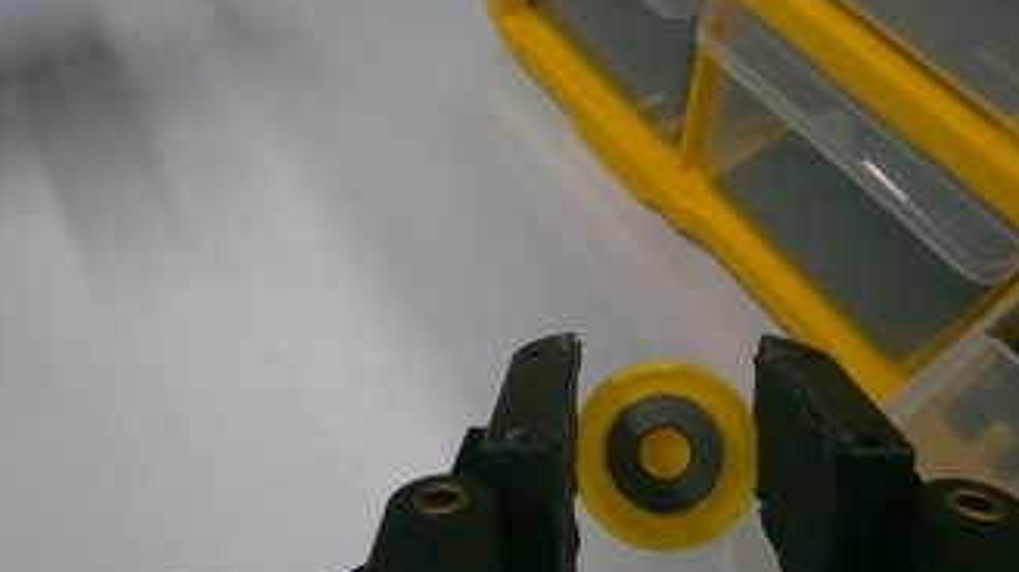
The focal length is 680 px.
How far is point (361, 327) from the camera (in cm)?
26.2
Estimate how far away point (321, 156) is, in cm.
30.4
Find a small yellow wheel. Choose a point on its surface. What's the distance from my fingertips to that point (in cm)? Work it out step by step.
Where the fingertips would meet: at (652, 378), depth ≈ 11.2 cm
Small yellow wheel: at (666, 427), depth ≈ 8.8 cm
Forward = object depth - fingertip depth = 8.8 - 11.2 = -2.4 cm
Right of the fingertips ≈ 0.0 cm
Down from the fingertips ≈ 0.5 cm
Total distance = sqrt(forward^2 + right^2 + down^2) = sqrt((-2.4)^2 + 0.0^2 + 0.5^2) = 2.5 cm
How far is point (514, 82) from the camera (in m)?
0.33
